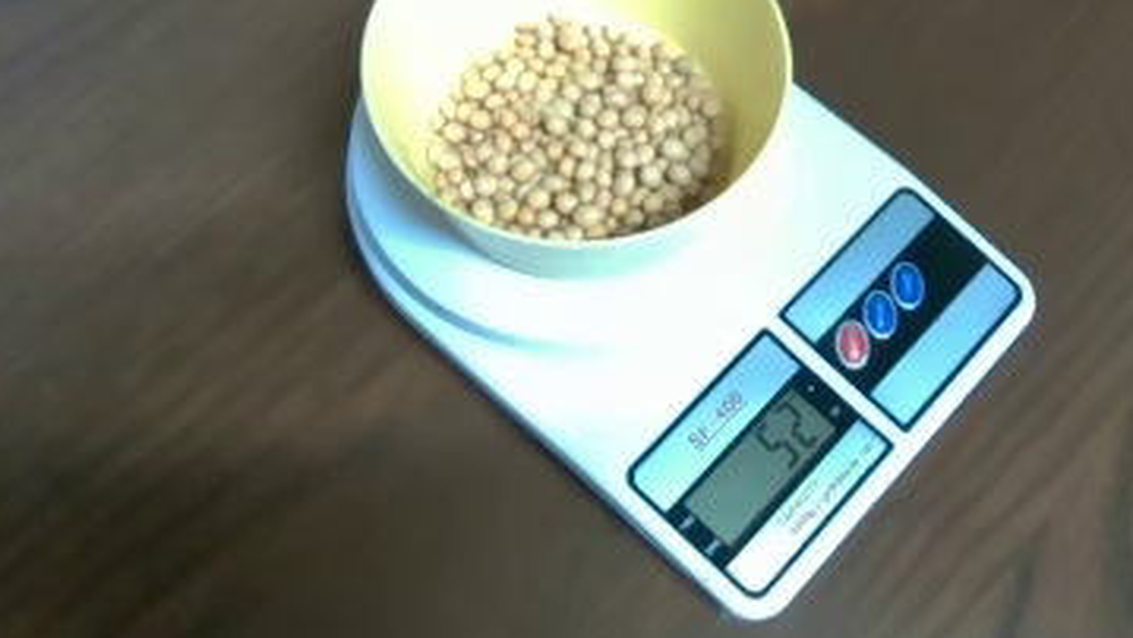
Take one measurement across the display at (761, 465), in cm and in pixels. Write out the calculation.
Physical size ≈ 5.0 cm
Endpoints: (705, 527), (812, 411)
Size in pixels = √((812 − 705)² + (527 − 411)²) = 158 px
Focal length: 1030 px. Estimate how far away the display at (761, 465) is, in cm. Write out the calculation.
Distance = focal length × physical size ÷ size in pixels = 1030 × 5.0 ÷ 158 = 32.6 cm
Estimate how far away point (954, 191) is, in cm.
37.1
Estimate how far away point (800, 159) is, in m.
0.344
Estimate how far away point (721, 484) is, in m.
0.311
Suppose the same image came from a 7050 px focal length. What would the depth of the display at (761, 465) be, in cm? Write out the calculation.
Distance = focal length × physical size ÷ size in pixels = 7050 × 5.0 ÷ 158 = 223.1 cm
